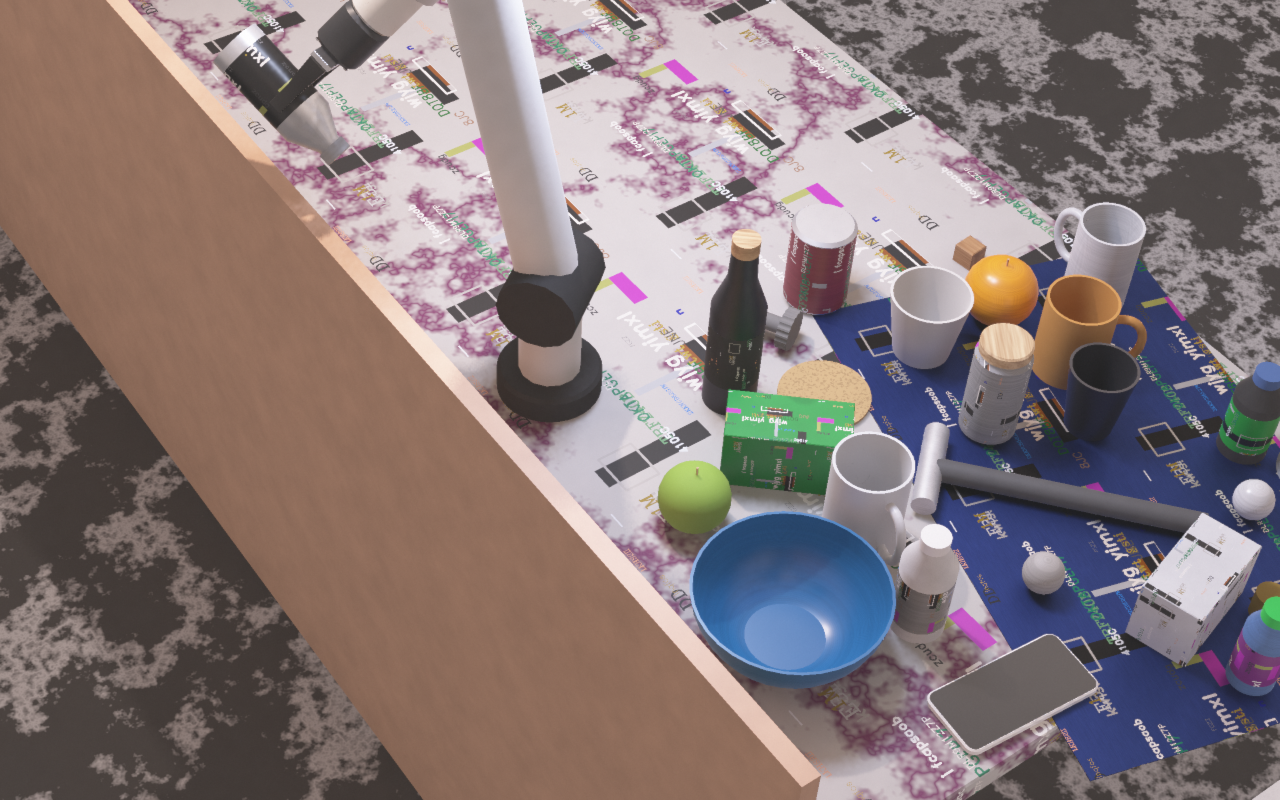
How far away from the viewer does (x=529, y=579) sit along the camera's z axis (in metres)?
1.910

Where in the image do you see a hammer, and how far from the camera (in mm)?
[1031, 489], 2089 mm

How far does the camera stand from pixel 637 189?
2425mm

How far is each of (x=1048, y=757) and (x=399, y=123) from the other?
1.173 metres

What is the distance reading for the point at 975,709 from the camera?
1910 millimetres

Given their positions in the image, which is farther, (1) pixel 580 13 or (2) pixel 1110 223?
(1) pixel 580 13

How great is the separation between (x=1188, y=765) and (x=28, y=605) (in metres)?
1.565

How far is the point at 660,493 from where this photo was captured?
79.98 inches

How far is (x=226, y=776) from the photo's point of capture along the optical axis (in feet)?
8.361

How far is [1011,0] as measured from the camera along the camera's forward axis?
380.5cm

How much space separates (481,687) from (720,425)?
38.3cm

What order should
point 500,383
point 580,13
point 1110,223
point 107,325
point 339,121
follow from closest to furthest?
point 500,383, point 1110,223, point 339,121, point 580,13, point 107,325

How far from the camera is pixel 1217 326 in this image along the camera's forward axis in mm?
3210

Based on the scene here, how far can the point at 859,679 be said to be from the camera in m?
1.940

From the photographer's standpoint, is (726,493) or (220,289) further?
(220,289)

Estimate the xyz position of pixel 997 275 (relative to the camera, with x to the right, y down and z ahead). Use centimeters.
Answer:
(39.9, -13.9, 223.5)

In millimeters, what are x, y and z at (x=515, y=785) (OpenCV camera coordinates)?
(-137, 424, 2203)

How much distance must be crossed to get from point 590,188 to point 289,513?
557 mm
